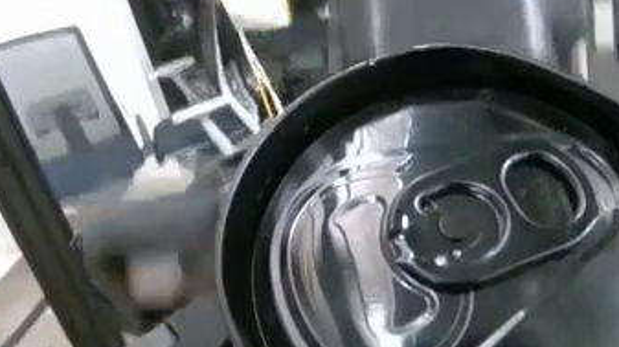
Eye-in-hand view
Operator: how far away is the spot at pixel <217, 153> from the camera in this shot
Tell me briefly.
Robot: It's roughly 285.8 cm from the lens.
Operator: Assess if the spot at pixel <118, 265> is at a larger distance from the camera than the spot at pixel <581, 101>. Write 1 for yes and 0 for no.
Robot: 1
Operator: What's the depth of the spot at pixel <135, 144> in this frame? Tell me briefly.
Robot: That's 303.5 cm.
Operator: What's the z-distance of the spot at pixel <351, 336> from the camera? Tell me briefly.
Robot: 7.4 cm or so.
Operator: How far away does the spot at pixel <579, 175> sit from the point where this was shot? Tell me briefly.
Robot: Roughly 7.8 cm.
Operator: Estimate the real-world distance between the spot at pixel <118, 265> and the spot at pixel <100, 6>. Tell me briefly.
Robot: Best guess: 342.1 cm.
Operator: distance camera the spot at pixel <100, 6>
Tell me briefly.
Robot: It's roughly 330.1 cm from the lens.
